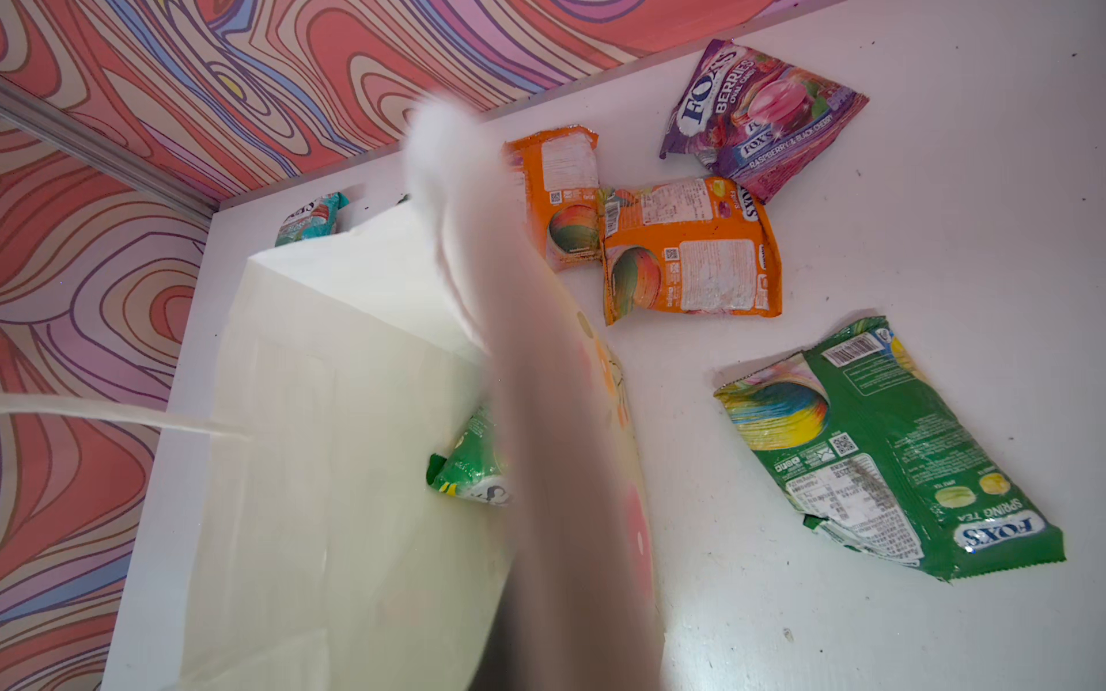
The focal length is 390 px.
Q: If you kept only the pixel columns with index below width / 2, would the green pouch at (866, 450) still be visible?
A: No.
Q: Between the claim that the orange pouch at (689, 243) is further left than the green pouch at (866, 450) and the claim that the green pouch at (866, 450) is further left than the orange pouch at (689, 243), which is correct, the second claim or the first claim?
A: The first claim.
